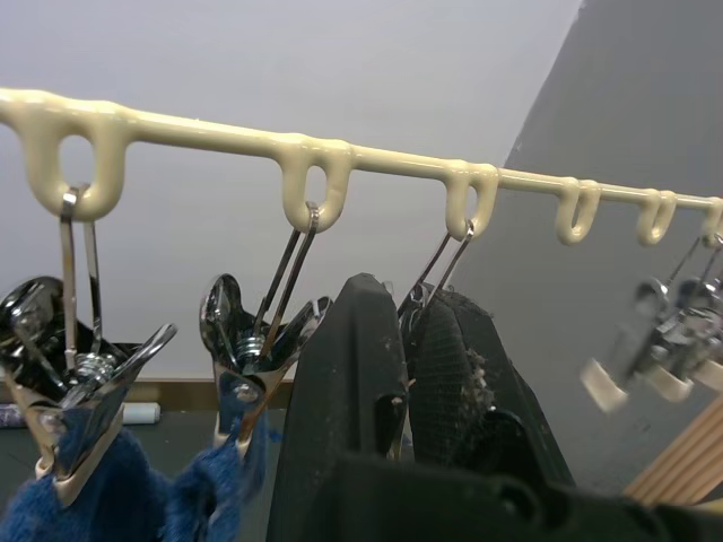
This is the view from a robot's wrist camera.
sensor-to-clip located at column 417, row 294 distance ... 9.6 cm.
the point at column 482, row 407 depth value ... 6.3 cm.
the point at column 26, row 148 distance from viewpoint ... 9.8 cm.
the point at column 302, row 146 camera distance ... 10.1 cm.
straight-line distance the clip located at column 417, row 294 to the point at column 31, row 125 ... 8.3 cm.
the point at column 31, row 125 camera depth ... 8.4 cm.
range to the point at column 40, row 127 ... 8.4 cm.
